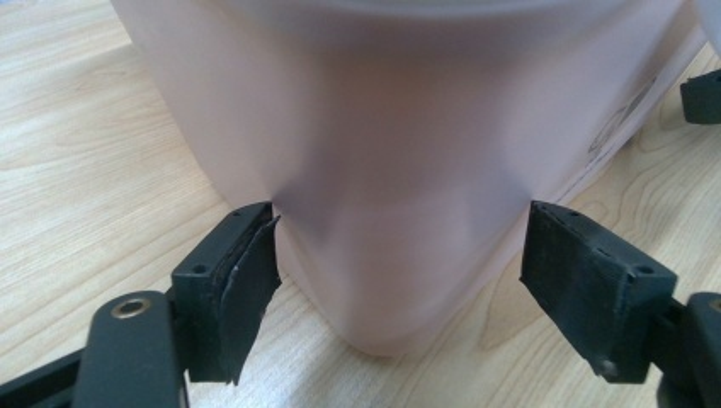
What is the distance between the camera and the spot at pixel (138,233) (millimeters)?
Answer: about 175 mm
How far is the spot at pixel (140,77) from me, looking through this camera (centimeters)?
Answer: about 25.6 cm
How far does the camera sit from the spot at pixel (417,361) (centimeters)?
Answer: about 13.8 cm
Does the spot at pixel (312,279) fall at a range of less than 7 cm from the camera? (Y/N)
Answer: N
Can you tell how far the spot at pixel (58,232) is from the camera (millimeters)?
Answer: about 176 mm
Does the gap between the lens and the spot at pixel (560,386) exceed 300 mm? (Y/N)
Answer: N
